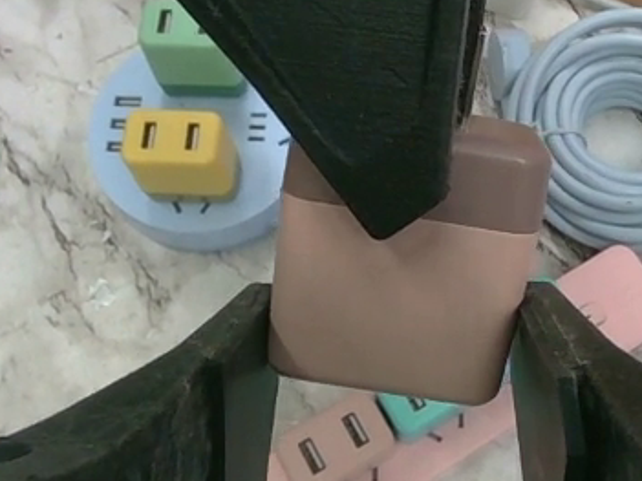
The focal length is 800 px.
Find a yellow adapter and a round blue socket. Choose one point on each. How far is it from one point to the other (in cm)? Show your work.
Yellow adapter: at (180, 147), depth ≈ 32.5 cm
Round blue socket: at (189, 224), depth ≈ 36.1 cm
Gap across the image ≈ 3.4 cm
Depth gap = 36.1 − 32.5 = 3.6 cm
Distance = √(gap across the image² + depth gap²) = √(3.4² + 3.6²) = 5.0 cm
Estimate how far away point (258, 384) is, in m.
0.123
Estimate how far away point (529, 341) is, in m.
0.119
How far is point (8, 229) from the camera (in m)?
0.386
